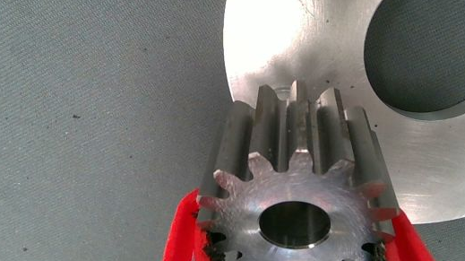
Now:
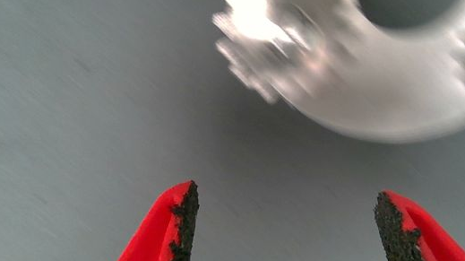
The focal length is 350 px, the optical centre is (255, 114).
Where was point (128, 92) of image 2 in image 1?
[116, 143]
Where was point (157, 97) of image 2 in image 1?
[148, 149]
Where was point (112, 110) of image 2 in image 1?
[98, 161]
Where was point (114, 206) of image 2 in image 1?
[98, 258]
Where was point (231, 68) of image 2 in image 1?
moved
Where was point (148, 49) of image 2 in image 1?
[140, 99]
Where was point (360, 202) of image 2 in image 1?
out of view
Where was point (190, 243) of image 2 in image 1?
on the gripper
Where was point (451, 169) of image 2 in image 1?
out of view
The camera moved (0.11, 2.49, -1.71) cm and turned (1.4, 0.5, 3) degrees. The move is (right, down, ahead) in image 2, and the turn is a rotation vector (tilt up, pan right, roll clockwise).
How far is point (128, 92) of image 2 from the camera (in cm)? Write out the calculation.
Same point in image 1: (116, 143)
Lens distortion: small
With the camera's turn undone = (116, 143) rotated by (-1.4, -0.5, -3) degrees = (114, 159)
Parallax in y = 159 − 92 = 67 px
Pixels from centre = 159 − 114 = 45 px
Depth = (focal length × move down − pixels from centre × move ahead) ÷ parallax = (350 × 2.49 − 45 × (-1.71)) ÷ 67 = (871.5 − (-76.95)) ÷ 67 = 948.45 ÷ 67 = 14.2 cm
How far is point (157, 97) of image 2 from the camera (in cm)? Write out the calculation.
Same point in image 1: (148, 149)
Lens distortion: small
With the camera's turn undone = (148, 149) rotated by (-1.4, -0.5, -3) degrees = (147, 163)
Parallax in y = 163 − 97 = 66 px
Pixels from centre = 163 − 114 = 49 px
Depth = (focal length × move down − pixels from centre × move ahead) ÷ parallax = (350 × 2.49 − 49 × (-1.71)) ÷ 66 = (871.5 − (-83.79)) ÷ 66 = 955.29 ÷ 66 = 14.5 cm
